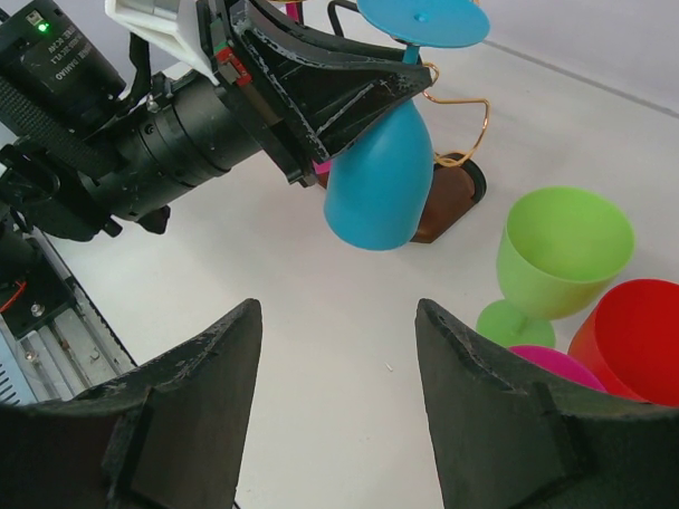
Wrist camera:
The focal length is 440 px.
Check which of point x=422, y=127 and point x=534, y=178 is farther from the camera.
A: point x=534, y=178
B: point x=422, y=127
A: point x=534, y=178
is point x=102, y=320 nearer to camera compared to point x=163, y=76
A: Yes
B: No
B: No
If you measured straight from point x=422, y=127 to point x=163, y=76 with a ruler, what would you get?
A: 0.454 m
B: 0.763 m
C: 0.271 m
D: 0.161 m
D: 0.161 m
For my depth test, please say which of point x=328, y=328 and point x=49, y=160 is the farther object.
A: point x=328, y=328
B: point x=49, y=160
A: point x=328, y=328
